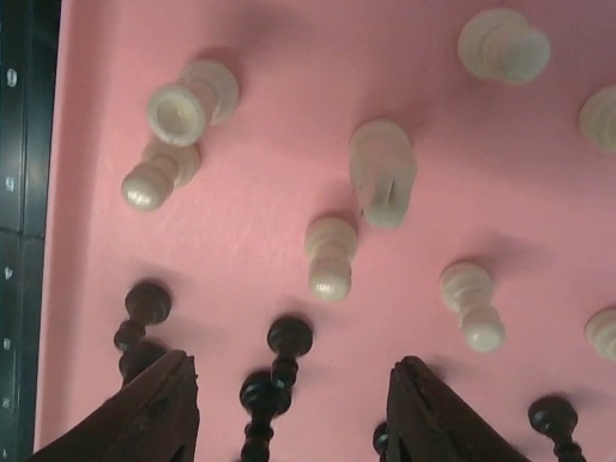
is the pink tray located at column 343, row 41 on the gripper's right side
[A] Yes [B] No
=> A
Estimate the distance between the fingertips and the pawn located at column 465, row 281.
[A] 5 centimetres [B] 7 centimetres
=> B
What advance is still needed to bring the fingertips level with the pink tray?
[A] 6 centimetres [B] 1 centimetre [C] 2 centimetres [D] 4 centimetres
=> A
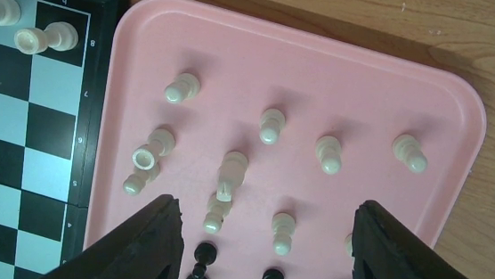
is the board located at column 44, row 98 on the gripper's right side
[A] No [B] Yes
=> A
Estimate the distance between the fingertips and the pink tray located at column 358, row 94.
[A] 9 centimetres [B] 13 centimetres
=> B
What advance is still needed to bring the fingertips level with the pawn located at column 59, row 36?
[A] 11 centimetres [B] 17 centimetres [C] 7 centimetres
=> A
